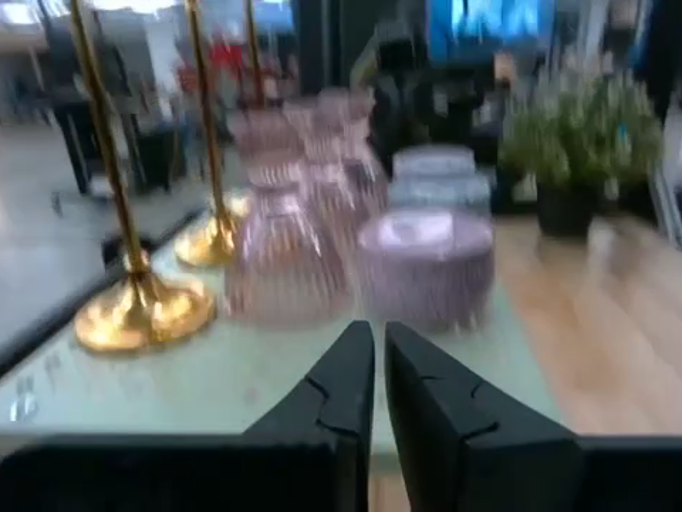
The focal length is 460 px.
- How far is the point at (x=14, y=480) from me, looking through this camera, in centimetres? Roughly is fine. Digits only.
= 4
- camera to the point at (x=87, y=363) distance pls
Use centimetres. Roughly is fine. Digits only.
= 21
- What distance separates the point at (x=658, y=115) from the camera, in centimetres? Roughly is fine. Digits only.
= 62
